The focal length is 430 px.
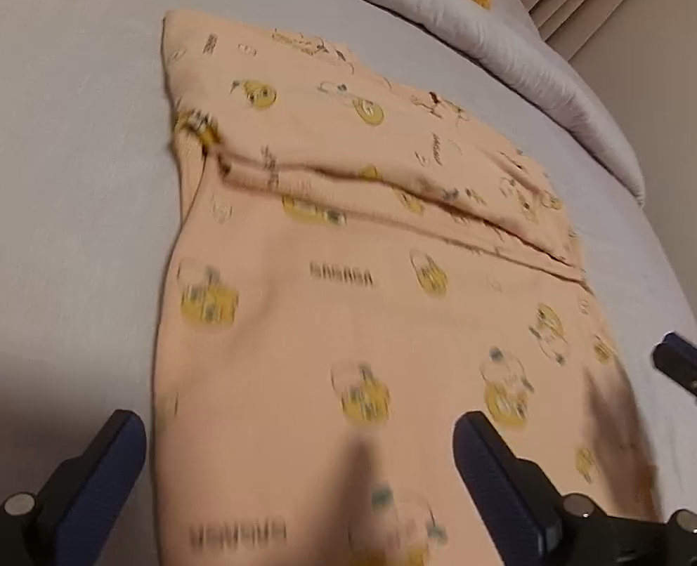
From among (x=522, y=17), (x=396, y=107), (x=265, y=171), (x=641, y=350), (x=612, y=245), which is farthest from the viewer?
(x=522, y=17)

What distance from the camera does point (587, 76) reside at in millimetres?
1461

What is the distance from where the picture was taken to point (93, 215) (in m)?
0.145

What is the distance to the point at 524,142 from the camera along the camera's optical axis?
0.521 metres

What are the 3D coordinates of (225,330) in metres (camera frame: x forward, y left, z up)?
(0.151, 0.043, -0.017)

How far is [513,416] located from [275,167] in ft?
0.577

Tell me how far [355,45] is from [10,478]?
430 mm

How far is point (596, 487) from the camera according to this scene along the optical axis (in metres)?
0.233

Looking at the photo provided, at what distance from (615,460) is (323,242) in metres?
0.264

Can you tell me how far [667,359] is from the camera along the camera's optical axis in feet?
0.844

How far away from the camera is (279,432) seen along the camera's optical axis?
5.55 inches

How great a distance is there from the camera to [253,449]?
0.133 meters

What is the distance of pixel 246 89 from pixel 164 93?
0.044 metres

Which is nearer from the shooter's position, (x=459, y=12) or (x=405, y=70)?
(x=405, y=70)

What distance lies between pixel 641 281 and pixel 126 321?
0.666m

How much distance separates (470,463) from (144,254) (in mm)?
129

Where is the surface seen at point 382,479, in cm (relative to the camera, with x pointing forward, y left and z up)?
(15.3, -1.4, -7.3)

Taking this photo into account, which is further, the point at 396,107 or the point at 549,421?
the point at 396,107

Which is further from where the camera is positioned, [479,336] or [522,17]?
[522,17]

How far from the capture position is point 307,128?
9.04 inches

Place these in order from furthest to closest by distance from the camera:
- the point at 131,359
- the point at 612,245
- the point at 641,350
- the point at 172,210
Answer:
the point at 612,245
the point at 641,350
the point at 172,210
the point at 131,359

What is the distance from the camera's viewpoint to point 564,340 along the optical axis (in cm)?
29.6

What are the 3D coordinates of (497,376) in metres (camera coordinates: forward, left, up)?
(0.226, -0.082, -0.049)
